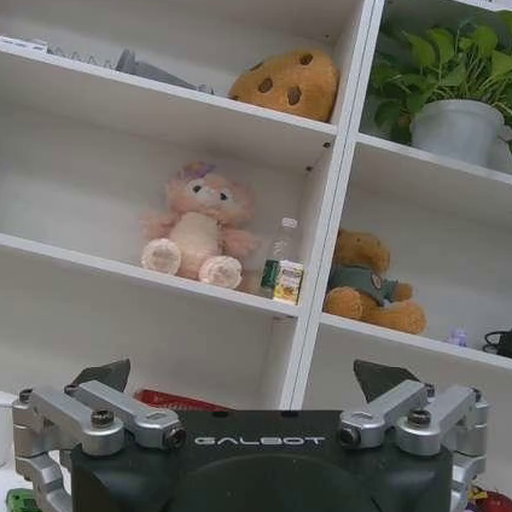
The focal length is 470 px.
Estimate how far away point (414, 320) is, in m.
0.881
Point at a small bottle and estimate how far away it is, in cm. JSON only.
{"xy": [283, 245], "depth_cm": 94.8}
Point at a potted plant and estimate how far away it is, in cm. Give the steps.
Pixel: (460, 82)
Edge pixels: (465, 160), (505, 10)
Apparent size = sqrt((505 - 465)**2 + (160 - 10)**2) = 155 px
Real size ~ 28.5 cm
Depth = focal length * real size / apparent size = 470 * 28.5 / 155 = 86.4 cm
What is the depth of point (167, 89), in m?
0.868
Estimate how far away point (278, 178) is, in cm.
111.2
